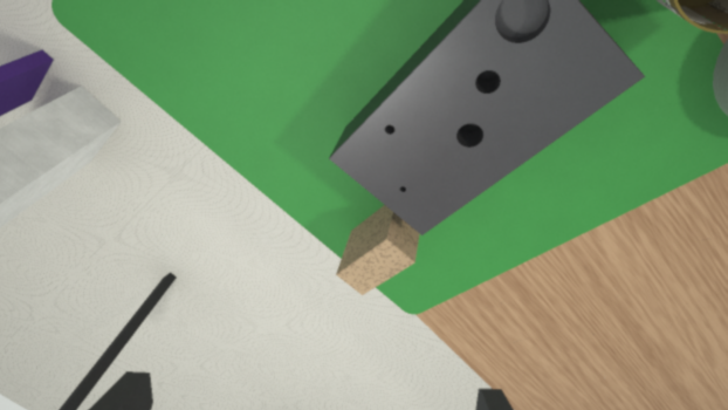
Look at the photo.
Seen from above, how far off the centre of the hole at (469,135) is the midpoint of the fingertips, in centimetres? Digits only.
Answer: 5
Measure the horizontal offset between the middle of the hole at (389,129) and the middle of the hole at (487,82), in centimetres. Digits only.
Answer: 7
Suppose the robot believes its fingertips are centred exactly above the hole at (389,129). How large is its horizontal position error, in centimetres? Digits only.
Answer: 4
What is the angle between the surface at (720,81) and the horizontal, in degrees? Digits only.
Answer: 90
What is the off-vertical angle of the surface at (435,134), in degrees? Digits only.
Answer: 90
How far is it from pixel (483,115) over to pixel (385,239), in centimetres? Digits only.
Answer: 13
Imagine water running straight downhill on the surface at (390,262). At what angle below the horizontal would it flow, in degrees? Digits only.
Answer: 0
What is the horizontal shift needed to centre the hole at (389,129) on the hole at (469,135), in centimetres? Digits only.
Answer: 6
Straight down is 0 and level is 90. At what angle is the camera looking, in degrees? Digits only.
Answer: 38
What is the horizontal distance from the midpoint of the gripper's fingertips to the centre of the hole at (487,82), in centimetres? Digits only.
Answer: 5
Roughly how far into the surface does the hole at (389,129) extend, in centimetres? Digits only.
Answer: 1
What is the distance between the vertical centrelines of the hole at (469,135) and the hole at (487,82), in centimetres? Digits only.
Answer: 4
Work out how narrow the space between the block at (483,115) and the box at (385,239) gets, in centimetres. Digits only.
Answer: 2
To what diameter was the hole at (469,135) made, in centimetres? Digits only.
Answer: 2
